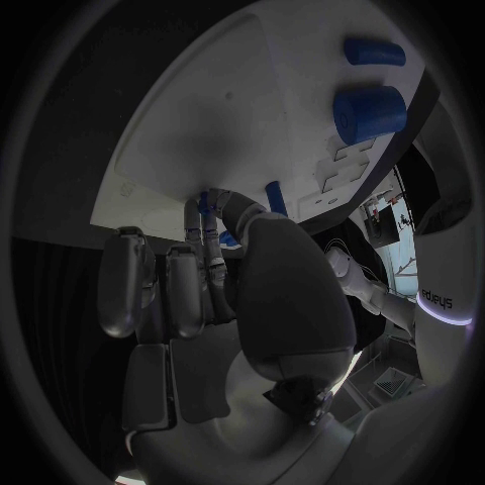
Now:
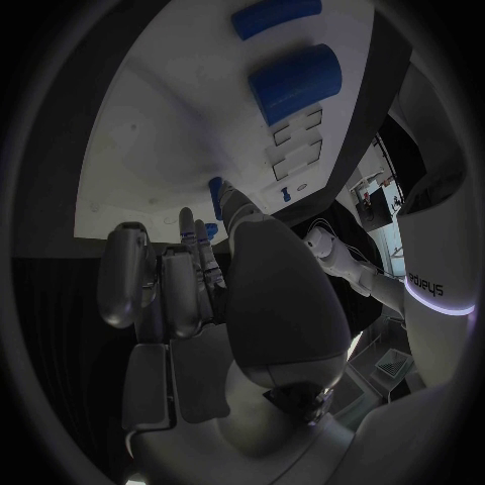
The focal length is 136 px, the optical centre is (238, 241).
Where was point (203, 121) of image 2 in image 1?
[285, 120]
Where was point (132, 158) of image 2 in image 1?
[207, 134]
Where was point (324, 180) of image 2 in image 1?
[350, 196]
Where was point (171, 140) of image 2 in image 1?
[257, 129]
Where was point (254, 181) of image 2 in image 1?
[297, 190]
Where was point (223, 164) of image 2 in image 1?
[286, 169]
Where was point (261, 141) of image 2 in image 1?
[319, 154]
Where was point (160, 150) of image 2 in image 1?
[241, 135]
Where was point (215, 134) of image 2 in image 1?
[288, 137]
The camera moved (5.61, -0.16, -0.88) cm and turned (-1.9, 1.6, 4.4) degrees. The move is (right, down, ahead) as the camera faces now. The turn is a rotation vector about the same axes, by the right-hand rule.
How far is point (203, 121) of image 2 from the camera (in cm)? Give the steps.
Same point in image 1: (285, 120)
Lens distortion: too large to triangulate
Estimated depth ≈ 9.2 cm
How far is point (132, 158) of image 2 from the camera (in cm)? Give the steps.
Same point in image 1: (207, 134)
Lens distortion: too large to triangulate
Estimated depth ≈ 7.8 cm
